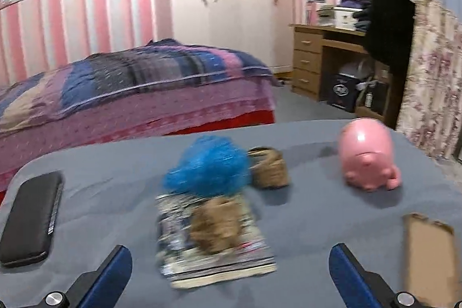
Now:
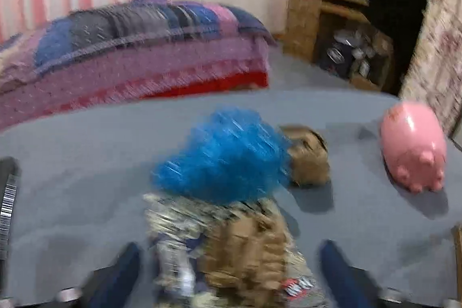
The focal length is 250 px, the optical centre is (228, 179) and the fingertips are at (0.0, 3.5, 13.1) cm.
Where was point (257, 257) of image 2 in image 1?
[218, 219]
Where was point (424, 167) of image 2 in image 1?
[368, 167]
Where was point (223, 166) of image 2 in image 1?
[201, 171]
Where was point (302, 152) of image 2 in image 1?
[262, 163]
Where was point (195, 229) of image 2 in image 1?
[188, 212]
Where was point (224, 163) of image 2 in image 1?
[201, 169]
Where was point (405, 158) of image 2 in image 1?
[353, 162]
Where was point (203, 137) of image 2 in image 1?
[189, 154]
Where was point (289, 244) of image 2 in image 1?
[251, 223]
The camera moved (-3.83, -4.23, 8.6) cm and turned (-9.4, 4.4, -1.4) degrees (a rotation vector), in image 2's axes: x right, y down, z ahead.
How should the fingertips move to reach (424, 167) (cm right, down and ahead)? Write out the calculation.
In image 1: (368, 167)
Lens distortion: too large to triangulate
Estimated depth: about 17.8 cm
Right of the camera: about 18.2 cm
Down from the camera: about -1.1 cm
Offset = (right, down, depth) - fingertips = (18.2, -1.1, 17.8) - (0.0, 3.5, 13.1) = (18.2, -4.6, 4.7) cm
Would closing now pinch that exact spot? no
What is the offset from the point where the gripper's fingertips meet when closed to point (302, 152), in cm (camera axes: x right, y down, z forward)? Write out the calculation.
In image 1: (262, 163)
Lens distortion: small
Without the rotation = (262, 163) rotated by (9.4, -4.4, 1.4) degrees = (244, 122)
Parallax in x = 244 - 302 = -58 px
Pixels from centre = 244 - 228 = 16 px
Depth = (focal length * move right - pixels from centre * move ahead) / parallax = (250 * (-3.83) - 16 * 8.6) / (-58) = (-957.5 - 137.6) / (-58) = -1095.1 / (-58) = 18.9 cm
Right of the camera: about 5.8 cm
Down from the camera: about -2.1 cm
Offset = (right, down, depth) - fingertips = (5.8, -2.1, 18.9) - (0.0, 3.5, 13.1) = (5.8, -5.6, 5.8) cm
Would closing now pinch that exact spot? no
